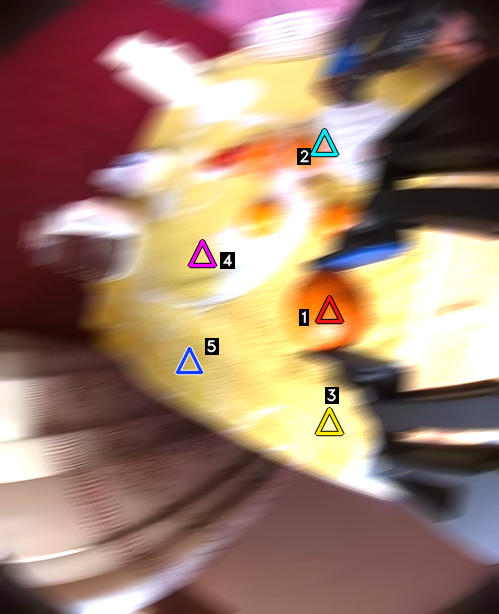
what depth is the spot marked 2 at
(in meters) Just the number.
0.227

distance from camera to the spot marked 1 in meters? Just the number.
0.095

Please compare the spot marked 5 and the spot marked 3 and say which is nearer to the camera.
spot marked 3

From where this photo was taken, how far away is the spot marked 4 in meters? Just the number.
0.311

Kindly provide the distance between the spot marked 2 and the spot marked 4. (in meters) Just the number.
0.219

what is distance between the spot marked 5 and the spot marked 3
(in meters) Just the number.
0.200

